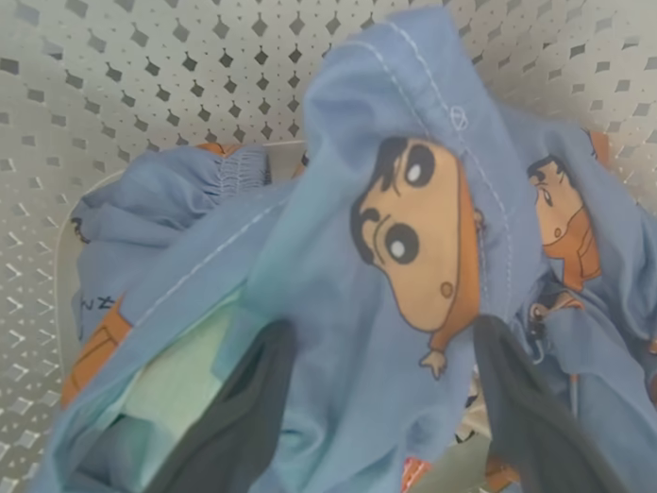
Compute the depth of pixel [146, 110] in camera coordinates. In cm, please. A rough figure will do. It's about 15 cm away.
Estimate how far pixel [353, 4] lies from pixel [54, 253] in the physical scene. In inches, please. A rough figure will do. About 5 in, straight-line.
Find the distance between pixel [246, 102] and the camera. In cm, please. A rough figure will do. About 16 cm.
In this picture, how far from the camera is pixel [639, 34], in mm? Estimated at 137 mm.
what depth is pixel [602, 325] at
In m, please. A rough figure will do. The depth is 0.14 m.
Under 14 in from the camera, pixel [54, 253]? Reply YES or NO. YES
